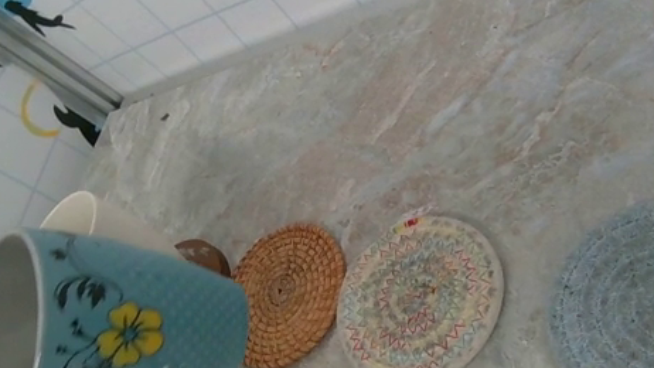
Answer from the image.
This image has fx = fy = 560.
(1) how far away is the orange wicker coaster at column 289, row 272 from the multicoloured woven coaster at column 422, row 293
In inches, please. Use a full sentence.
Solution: The vector from the multicoloured woven coaster at column 422, row 293 to the orange wicker coaster at column 289, row 272 has a length of 4.4 inches.
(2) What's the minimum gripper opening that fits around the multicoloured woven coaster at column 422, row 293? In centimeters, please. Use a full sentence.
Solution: A grasp on the multicoloured woven coaster at column 422, row 293 requires a jaw opening of about 10.5 centimeters.
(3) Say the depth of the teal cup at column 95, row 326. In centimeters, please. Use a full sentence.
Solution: Measured from the camera, the teal cup at column 95, row 326 is 20.9 centimeters away.
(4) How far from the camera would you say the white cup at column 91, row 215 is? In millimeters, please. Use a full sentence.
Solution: The white cup at column 91, row 215 sits 393 millimeters from the camera.
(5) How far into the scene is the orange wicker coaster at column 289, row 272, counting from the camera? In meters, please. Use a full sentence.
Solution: Seen from the camera, the orange wicker coaster at column 289, row 272 lies at a depth of 0.393 meters.
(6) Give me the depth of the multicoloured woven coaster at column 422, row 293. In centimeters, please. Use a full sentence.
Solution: In this image, the depth of the multicoloured woven coaster at column 422, row 293 is roughly 32.0 centimeters.
